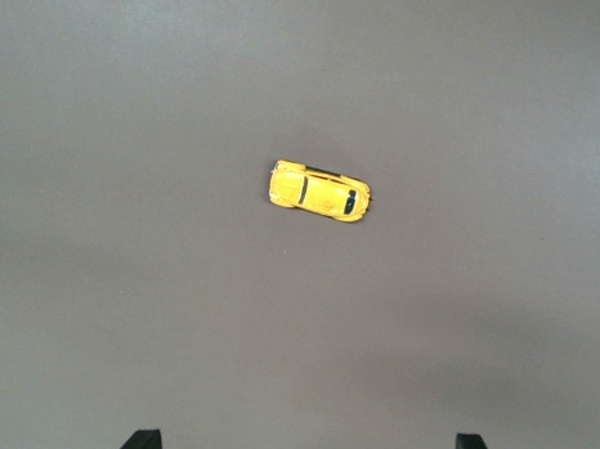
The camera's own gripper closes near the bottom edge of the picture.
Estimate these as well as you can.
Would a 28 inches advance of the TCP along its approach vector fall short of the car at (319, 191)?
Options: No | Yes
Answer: No
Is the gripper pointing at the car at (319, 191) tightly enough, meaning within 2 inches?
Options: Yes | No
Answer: No
